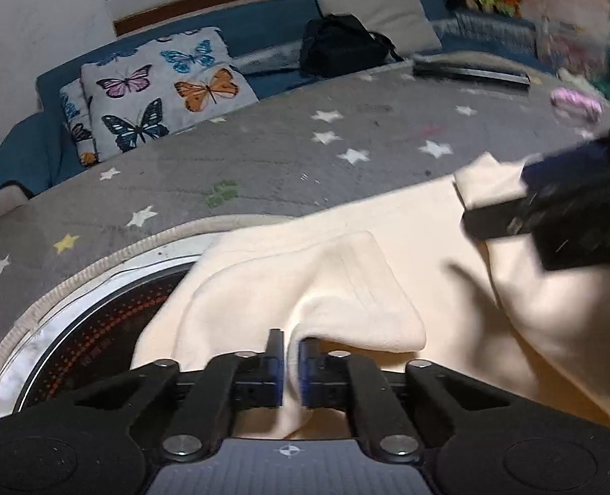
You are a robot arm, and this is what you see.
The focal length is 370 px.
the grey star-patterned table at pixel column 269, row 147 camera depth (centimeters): 32.3
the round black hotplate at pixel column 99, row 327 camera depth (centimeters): 19.6
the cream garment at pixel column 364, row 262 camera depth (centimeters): 18.5
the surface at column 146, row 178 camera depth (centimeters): 31.7
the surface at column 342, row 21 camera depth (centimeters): 148.7
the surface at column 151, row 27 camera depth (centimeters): 153.2
